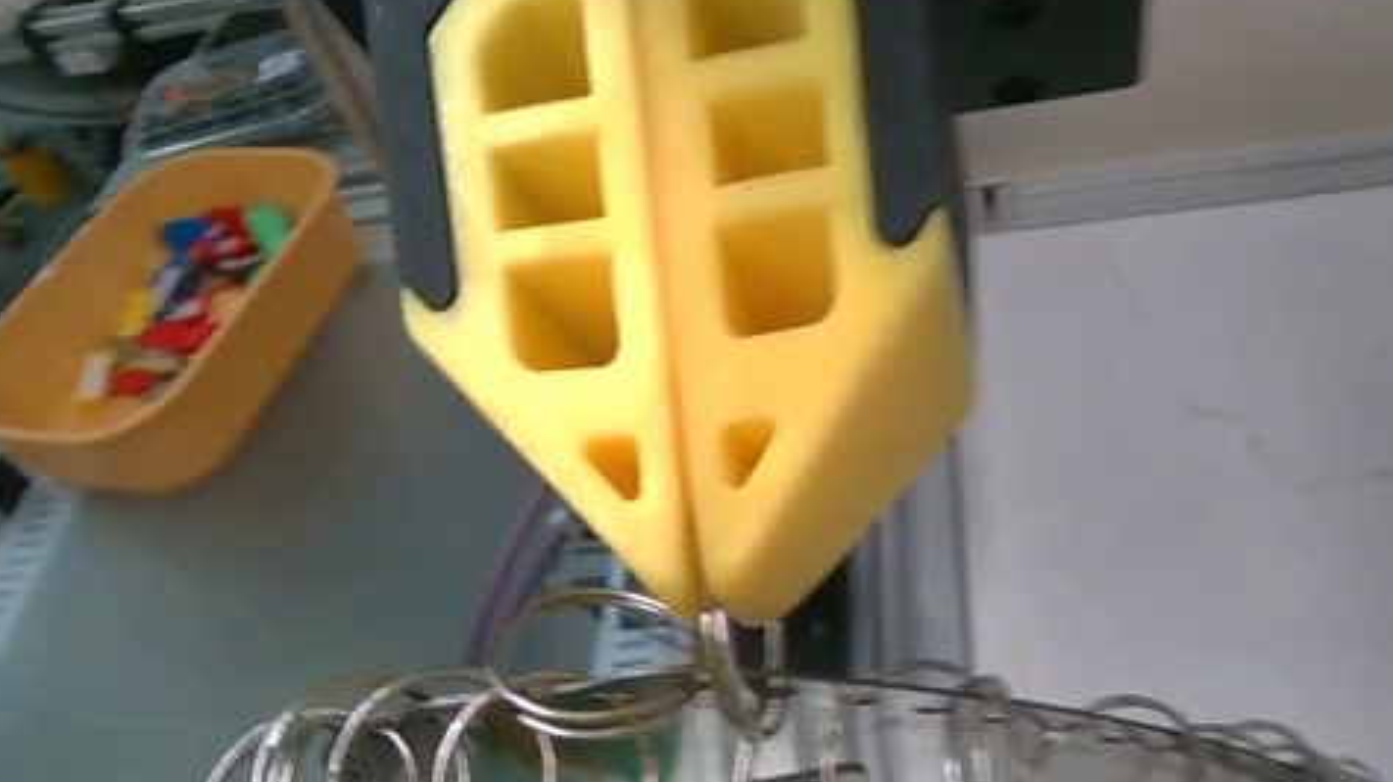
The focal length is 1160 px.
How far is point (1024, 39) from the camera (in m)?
0.145
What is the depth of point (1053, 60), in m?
0.148
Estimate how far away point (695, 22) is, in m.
0.102
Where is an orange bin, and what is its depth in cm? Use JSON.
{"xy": [10, 395], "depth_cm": 66.7}
